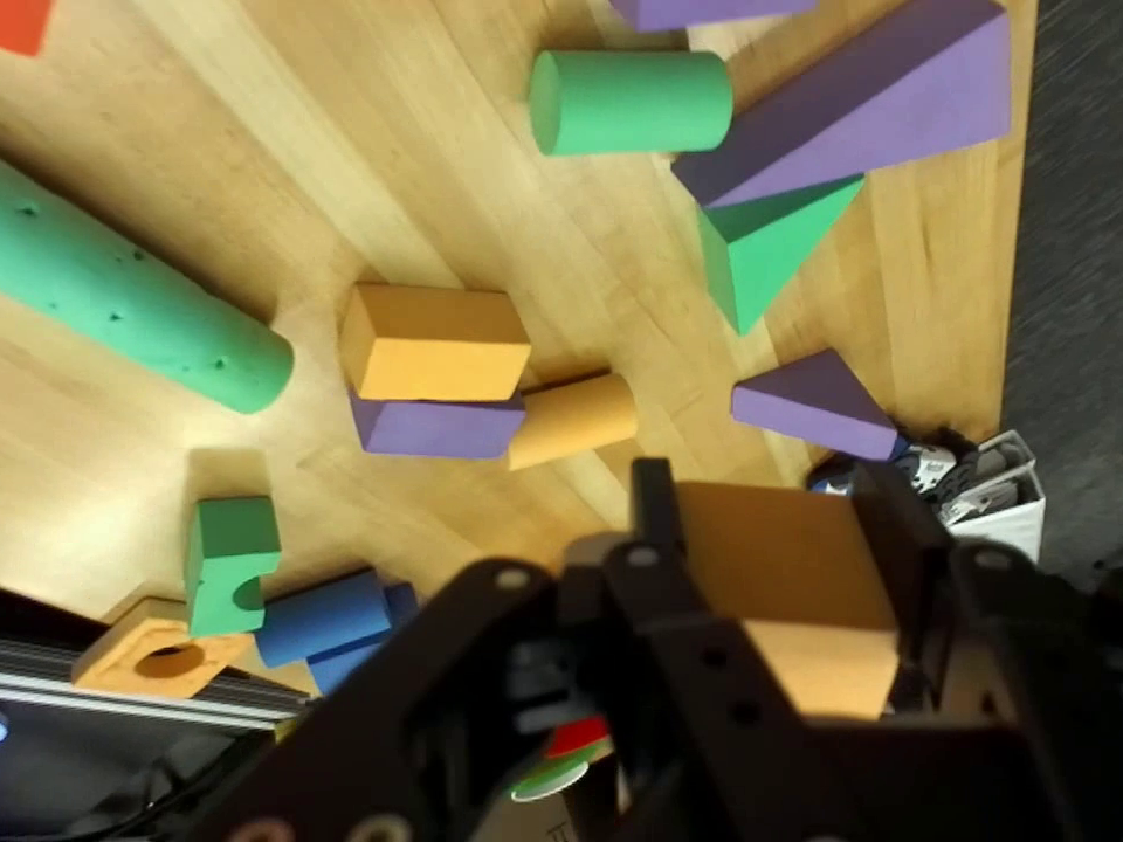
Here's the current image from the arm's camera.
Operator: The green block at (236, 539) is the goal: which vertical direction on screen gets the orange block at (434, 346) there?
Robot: down
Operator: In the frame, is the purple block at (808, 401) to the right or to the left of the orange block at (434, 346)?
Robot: right
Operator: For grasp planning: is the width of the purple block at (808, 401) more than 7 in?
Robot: no
